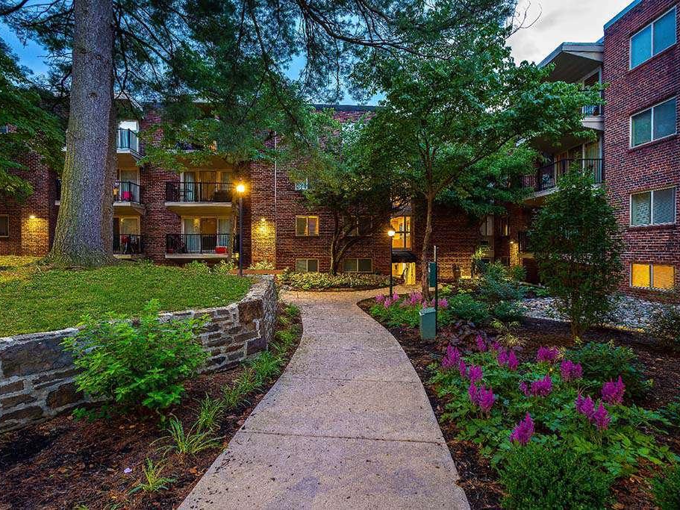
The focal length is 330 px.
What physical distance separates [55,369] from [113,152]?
6624mm

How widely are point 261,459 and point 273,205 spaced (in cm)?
1411

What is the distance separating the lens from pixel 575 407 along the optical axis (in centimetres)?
279

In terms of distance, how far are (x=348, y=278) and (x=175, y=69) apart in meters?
8.98

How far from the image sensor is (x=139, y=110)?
10625mm

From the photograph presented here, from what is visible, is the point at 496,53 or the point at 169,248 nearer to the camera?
the point at 496,53

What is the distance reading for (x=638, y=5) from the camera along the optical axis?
33.3 ft

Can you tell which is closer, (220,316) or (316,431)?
(316,431)

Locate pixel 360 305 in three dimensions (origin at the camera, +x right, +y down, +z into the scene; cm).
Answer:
(61, 146, 974)

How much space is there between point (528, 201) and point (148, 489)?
15905 mm

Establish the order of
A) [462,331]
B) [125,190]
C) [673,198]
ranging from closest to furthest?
[462,331]
[673,198]
[125,190]

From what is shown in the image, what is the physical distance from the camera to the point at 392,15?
6375 mm

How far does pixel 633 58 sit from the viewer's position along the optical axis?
1042 centimetres

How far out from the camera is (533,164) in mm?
14290

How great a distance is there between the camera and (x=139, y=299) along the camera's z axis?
14.6ft

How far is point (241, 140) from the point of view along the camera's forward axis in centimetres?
897

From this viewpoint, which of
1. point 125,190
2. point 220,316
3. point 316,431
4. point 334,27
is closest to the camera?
point 316,431

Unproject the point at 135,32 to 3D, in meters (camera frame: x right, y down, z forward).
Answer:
(-5.36, -5.83, 8.72)

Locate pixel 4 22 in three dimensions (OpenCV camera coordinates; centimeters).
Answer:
(-802, -554, 794)

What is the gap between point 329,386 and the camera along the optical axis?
3916 millimetres

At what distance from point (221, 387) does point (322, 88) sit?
6.99m

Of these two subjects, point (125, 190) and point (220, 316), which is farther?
point (125, 190)

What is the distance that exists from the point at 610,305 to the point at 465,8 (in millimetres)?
5677
